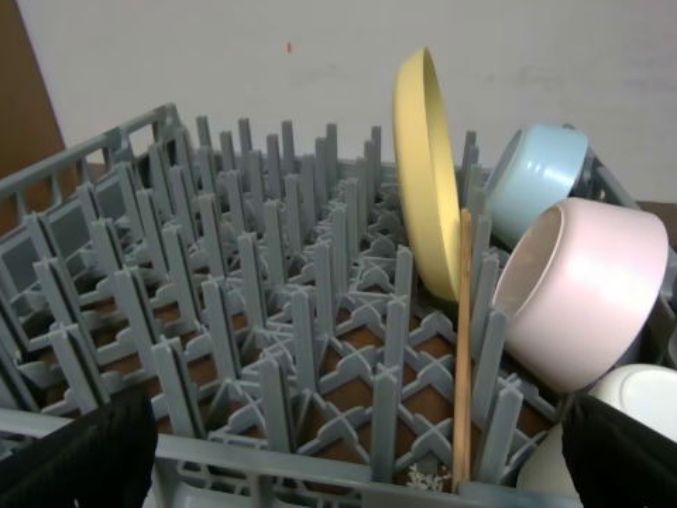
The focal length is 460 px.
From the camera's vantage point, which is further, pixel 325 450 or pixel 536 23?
pixel 536 23

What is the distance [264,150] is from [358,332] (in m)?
0.360

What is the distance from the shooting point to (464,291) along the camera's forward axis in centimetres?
30.6

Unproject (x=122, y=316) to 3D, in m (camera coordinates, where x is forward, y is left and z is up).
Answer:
(0.363, 0.168, -0.049)

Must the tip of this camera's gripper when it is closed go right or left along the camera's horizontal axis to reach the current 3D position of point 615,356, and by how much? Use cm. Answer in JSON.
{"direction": "right", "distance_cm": 13.4}

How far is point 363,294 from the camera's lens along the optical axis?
37.7 cm

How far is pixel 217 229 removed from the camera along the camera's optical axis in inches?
15.25

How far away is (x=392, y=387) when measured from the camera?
19.6cm

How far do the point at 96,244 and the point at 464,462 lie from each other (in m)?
0.289

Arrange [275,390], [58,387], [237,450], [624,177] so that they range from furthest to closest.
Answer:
1. [624,177]
2. [58,387]
3. [275,390]
4. [237,450]

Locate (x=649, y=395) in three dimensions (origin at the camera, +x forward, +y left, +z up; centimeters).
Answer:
(17.5, -12.4, -5.7)

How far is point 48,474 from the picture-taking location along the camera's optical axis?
6.6cm

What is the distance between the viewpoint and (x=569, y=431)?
9.2cm

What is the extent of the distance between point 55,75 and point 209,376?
0.546 m

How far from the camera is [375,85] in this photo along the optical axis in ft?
1.829

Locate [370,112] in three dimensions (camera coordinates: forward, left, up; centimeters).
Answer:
(57.5, -4.0, 17.8)

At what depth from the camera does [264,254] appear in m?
0.426

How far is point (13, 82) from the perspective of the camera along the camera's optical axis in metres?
0.599

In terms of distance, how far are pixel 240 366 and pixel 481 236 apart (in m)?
0.193

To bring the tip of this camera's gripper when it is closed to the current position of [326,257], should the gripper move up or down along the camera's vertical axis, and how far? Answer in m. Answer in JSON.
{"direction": "up", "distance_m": 0.031}

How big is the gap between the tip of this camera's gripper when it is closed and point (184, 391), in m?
0.165

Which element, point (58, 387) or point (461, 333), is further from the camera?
point (58, 387)

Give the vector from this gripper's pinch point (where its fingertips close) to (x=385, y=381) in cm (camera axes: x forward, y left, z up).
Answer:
(10.2, -1.7, -2.1)

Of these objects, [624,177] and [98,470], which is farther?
[624,177]

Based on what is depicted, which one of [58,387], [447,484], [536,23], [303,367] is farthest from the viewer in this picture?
[536,23]

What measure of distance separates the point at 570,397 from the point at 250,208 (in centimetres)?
35.6
